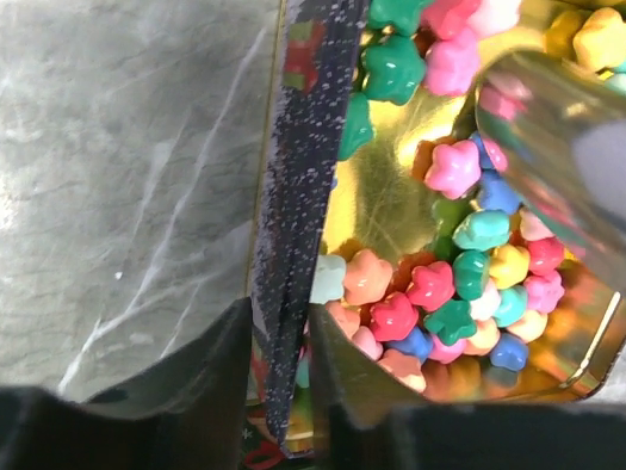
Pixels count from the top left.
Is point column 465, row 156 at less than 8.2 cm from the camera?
no
